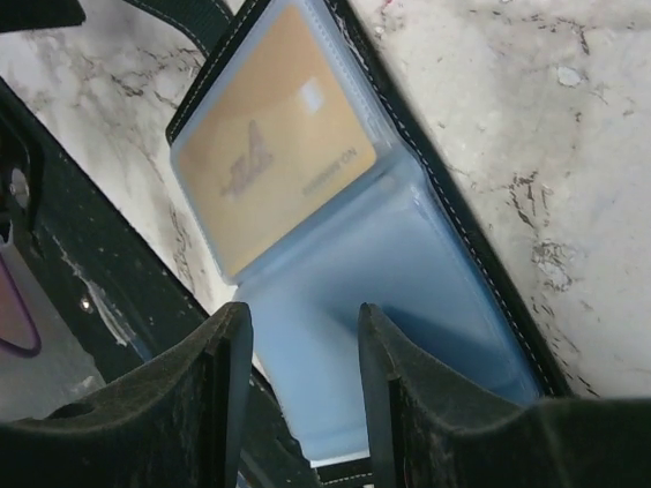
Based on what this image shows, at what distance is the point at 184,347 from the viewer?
10.5 cm

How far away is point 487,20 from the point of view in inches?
4.62

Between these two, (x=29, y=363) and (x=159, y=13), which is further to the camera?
(x=29, y=363)

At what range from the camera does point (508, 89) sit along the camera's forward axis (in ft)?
0.386

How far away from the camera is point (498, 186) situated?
0.408 feet

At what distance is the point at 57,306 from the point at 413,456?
367 mm

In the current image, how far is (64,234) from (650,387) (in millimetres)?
333

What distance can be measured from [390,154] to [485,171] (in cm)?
2.5

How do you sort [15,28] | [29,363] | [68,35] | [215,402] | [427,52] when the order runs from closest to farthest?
[215,402] → [427,52] → [15,28] → [68,35] → [29,363]

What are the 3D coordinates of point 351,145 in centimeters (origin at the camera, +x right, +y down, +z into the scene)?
(0.7, -2.7, 14.0)

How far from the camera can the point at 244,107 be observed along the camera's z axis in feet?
0.547

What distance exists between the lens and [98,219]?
29.1 centimetres

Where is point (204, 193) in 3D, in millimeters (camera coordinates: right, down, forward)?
(-46, -19, 190)

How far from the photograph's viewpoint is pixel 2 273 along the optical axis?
43.0cm

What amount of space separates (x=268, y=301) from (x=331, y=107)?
7.4cm

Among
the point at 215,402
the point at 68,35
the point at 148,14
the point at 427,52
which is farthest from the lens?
the point at 68,35

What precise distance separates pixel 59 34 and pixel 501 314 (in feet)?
0.901

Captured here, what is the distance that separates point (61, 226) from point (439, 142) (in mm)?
286

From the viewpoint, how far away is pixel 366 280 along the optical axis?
0.150m

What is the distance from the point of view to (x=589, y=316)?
0.116 m

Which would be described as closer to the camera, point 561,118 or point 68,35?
point 561,118

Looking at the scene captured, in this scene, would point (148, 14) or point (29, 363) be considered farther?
point (29, 363)

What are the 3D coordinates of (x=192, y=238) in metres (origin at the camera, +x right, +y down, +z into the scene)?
(-0.060, -0.003, 0.225)
